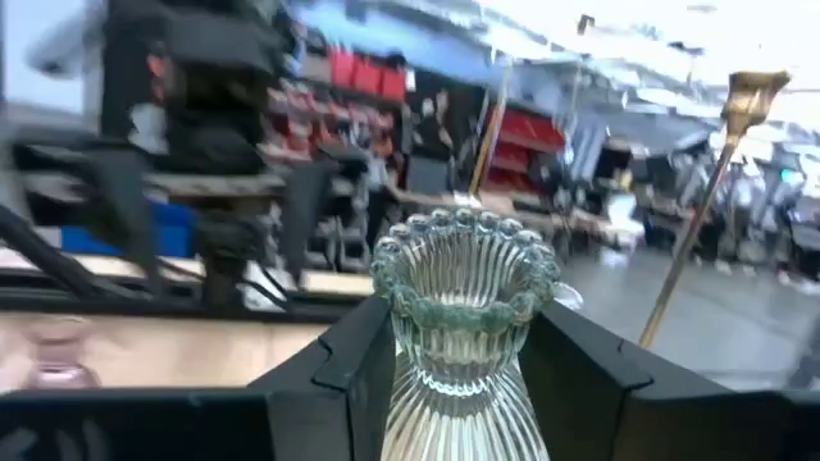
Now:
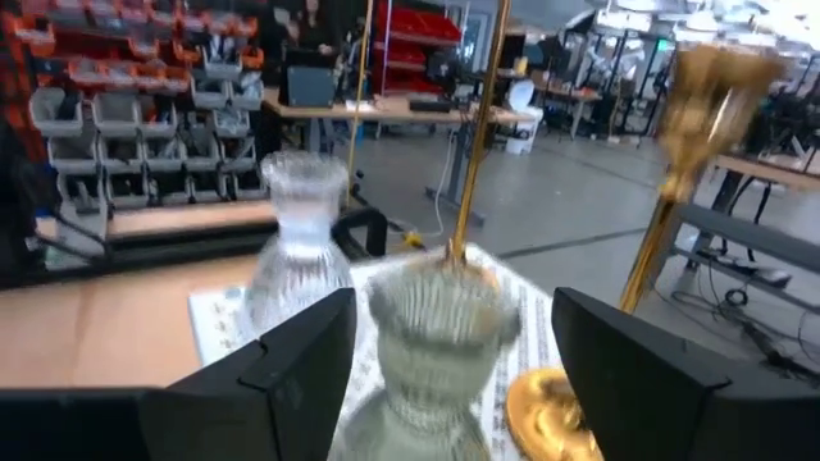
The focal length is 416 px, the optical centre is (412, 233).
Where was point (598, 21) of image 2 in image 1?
[711, 144]
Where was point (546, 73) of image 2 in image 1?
[649, 189]
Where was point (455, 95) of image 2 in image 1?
[556, 199]
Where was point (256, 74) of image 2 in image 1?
[382, 161]
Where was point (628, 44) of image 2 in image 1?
[745, 170]
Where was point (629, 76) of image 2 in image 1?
[745, 203]
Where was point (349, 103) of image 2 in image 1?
[457, 195]
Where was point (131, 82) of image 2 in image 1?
[283, 155]
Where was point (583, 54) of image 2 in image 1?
[693, 175]
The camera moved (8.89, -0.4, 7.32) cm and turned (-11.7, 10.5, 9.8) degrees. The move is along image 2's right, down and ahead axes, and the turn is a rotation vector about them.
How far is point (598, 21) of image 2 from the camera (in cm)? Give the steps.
Same point in image 1: (711, 144)
Lens distortion: small
Without the rotation = (711, 144) rotated by (11.7, -10.5, -9.8) degrees = (600, 21)
Shift in x = 600 − 598 = 2 px, too small to triangulate
Depth by eye ≈ 539.8 cm
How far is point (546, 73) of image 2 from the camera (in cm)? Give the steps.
Same point in image 1: (649, 189)
Lens distortion: small
Without the rotation = (649, 189) rotated by (11.7, -10.5, -9.8) degrees = (548, 74)
Shift in x = 548 − 546 = 2 px, too small to triangulate
Depth by eye ≈ 555.8 cm
